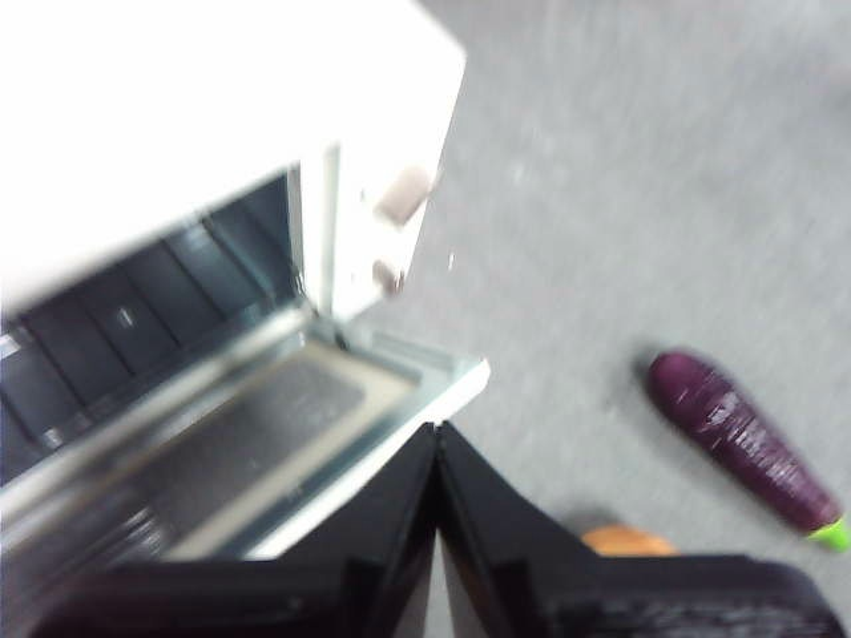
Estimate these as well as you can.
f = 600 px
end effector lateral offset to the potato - right by 10.6 centimeters
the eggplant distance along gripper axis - 23.5 centimeters
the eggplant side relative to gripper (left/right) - right
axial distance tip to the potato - 16.7 centimeters
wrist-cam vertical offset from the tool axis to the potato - down by 16.2 centimeters
